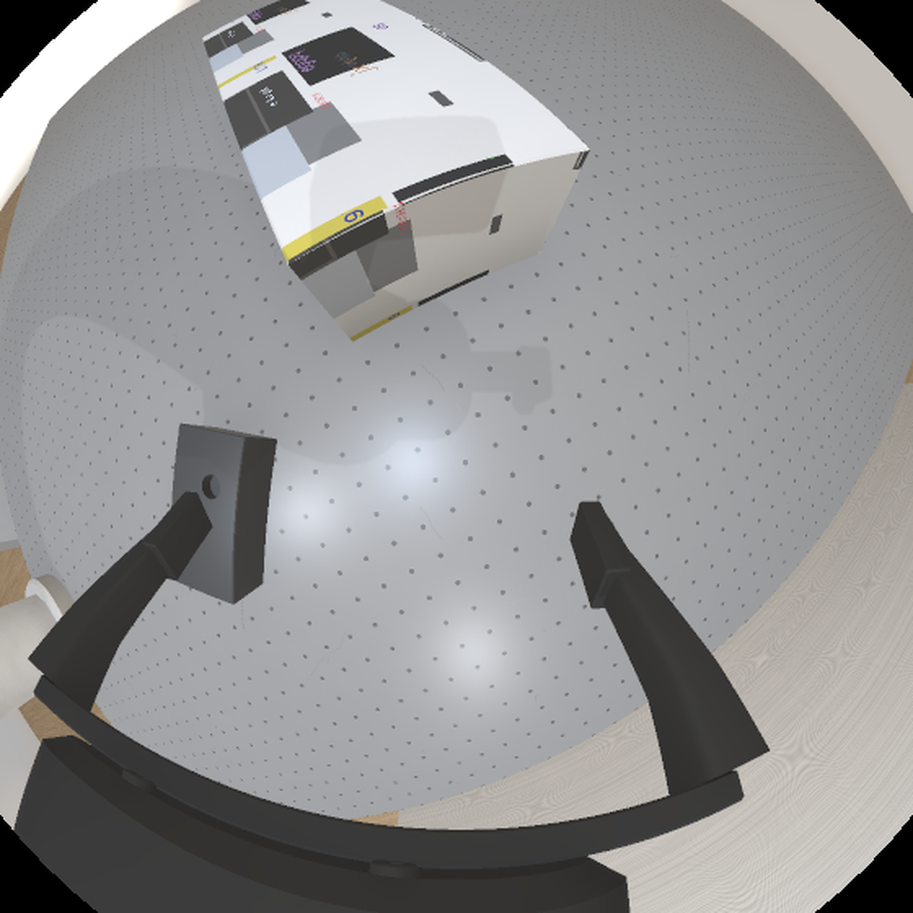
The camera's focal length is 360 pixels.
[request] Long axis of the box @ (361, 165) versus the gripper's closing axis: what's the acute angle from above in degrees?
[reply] 61°
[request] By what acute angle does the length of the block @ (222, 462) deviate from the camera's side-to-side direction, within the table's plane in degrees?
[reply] 80°
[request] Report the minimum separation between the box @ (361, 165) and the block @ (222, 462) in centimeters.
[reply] 5.4 cm
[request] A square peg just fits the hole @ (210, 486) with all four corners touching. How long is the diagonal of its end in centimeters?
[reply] 1.0 cm
